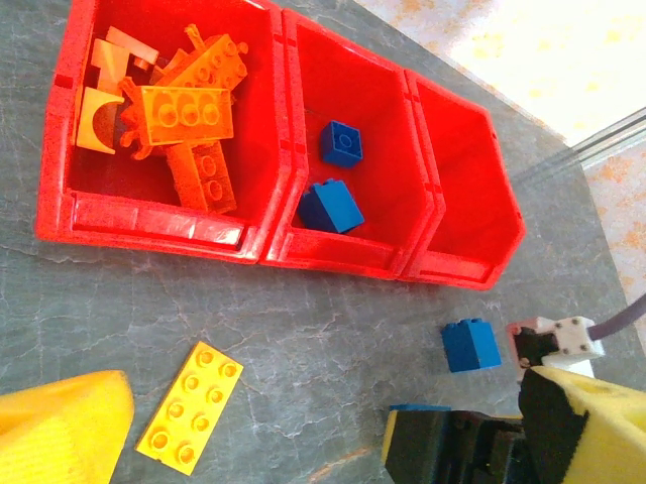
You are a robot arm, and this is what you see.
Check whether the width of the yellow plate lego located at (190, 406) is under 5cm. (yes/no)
Yes
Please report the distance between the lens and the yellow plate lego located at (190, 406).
About 22.0cm
